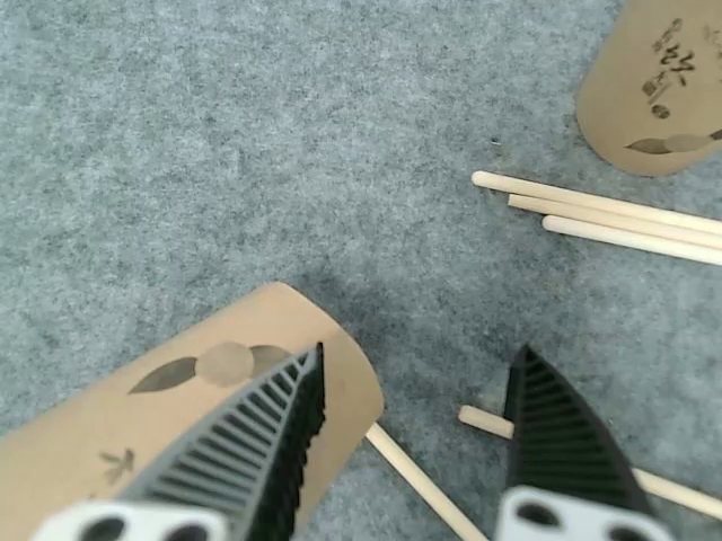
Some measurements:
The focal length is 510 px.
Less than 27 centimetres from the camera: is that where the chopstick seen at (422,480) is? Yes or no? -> yes
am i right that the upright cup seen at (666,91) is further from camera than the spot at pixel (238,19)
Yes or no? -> no
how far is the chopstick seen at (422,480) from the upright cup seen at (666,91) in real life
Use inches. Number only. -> 5.9
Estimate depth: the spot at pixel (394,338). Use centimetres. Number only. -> 18.6
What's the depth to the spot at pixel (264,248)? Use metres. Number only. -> 0.194
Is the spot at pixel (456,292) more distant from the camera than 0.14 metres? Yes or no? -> yes
